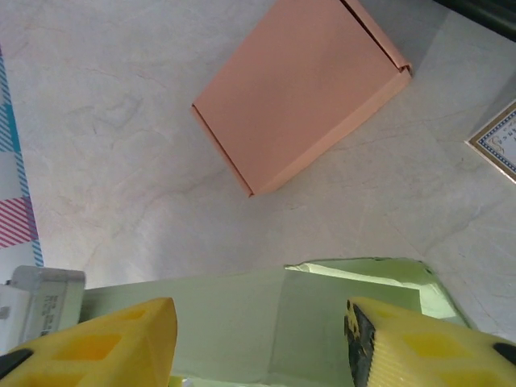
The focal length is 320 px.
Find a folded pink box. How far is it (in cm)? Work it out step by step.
Location: (301, 89)
Edges: (217, 145), (372, 19)
Apparent size = sqrt((372 - 217)^2 + (145 - 19)^2) = 200 px
Actual size ≈ 15.1 cm
Distance = focal length * actual size / apparent size = 320 * 15.1 / 200 = 24.2 cm
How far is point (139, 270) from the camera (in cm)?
43.3
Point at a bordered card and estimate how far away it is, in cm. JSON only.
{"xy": [496, 141], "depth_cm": 19.7}
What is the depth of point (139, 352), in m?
0.067
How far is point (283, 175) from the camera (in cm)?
26.2
